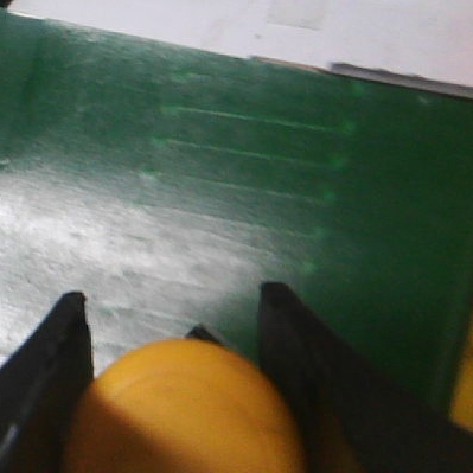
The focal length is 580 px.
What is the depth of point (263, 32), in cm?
32.2
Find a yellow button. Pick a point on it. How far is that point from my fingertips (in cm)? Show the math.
Where the fingertips would meet: at (183, 335), depth ≈ 11.7 cm
Yellow button: at (180, 404), depth ≈ 8.9 cm
Ahead = object depth − fingertip depth = 8.9 − 11.7 = -2.8 cm
Right of the fingertips ≈ -0.1 cm
Down from the fingertips ≈ 0.3 cm
Distance = √(ahead² + right² + down²) = √((-2.8)² + (-0.1)² + 0.3²) = 2.8 cm
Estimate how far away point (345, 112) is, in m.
0.23
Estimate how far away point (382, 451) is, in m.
0.06
